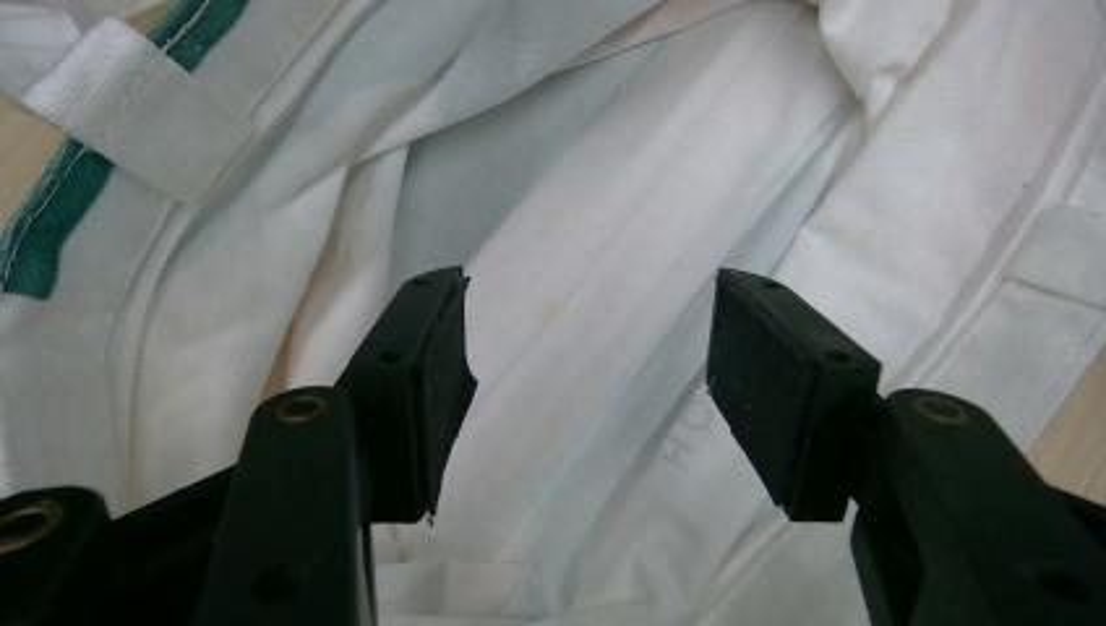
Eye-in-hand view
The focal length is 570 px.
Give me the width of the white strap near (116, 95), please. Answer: 0.023 m.
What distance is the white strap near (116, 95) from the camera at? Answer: 0.109 m.
